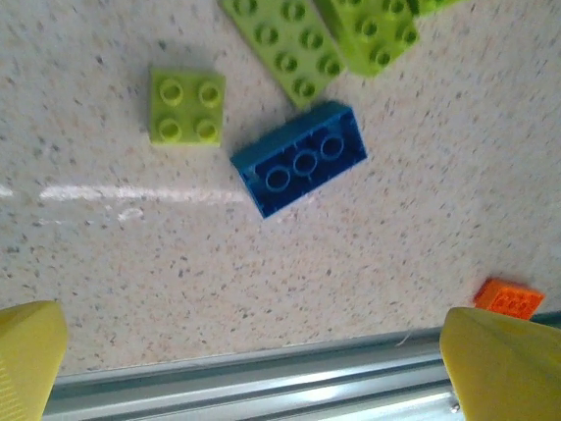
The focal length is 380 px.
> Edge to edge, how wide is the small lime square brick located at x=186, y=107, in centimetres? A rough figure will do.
3
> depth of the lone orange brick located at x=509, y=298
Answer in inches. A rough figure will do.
12
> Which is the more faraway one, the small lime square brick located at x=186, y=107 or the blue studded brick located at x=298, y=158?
blue studded brick
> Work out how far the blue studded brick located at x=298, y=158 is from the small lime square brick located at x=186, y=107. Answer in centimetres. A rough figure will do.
7
